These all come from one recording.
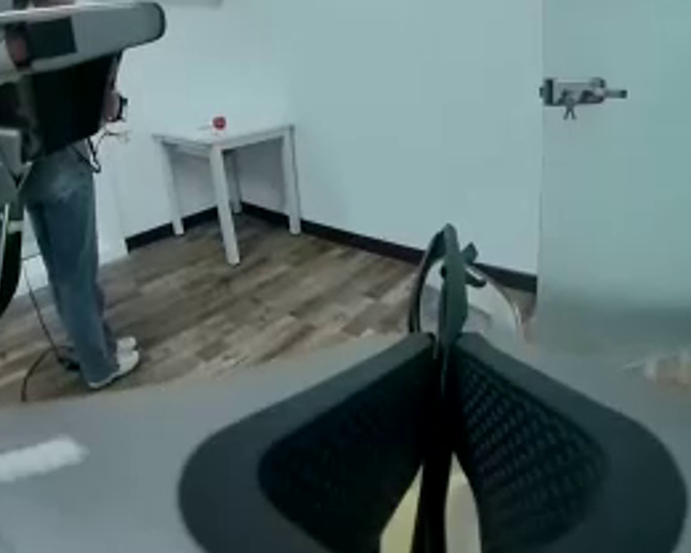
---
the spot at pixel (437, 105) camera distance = 1.70 meters.
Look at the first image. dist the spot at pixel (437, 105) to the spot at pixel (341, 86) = 0.60 meters.
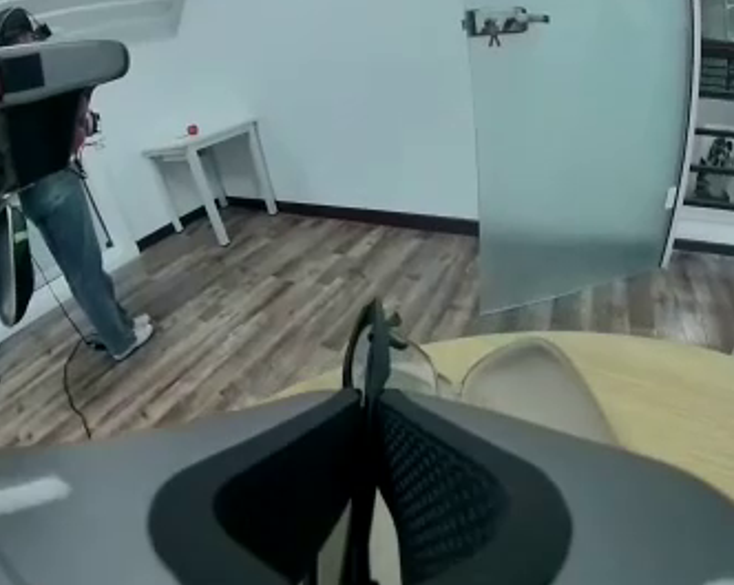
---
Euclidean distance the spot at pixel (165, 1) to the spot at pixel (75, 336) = 2.51 meters.
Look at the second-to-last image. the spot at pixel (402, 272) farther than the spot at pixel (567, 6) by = 1.43 meters.
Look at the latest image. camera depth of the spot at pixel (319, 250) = 1.91 meters.
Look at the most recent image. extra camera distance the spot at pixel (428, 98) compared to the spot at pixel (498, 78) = 0.64 meters.
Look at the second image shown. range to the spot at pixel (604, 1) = 0.61 meters.
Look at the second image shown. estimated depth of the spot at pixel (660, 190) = 1.01 meters.
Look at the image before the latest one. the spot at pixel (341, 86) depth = 2.02 meters.
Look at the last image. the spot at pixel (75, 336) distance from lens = 1.59 meters.
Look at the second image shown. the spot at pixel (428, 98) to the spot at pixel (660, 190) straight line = 1.10 meters.
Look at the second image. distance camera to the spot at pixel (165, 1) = 1.74 meters.
